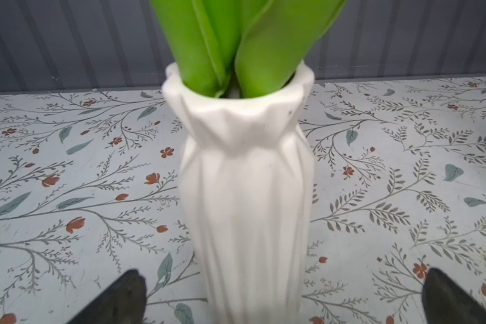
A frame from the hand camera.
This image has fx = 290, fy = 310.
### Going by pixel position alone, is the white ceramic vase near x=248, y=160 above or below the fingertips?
above

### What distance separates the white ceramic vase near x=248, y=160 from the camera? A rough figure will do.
roughly 4 in

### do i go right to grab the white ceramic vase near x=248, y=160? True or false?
false

